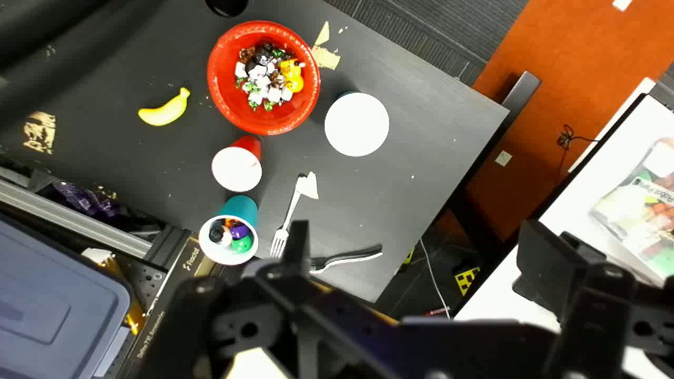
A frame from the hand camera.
more distant: the yellow banana @ 166,108 or the spot at pixel 301,360 - the yellow banana @ 166,108
more distant: the spot at pixel 434,146 or the spot at pixel 244,161 - the spot at pixel 434,146
more distant: the spot at pixel 523,127 or the spot at pixel 23,97 - the spot at pixel 523,127
more distant: the spot at pixel 281,108 or the spot at pixel 642,238 - the spot at pixel 642,238
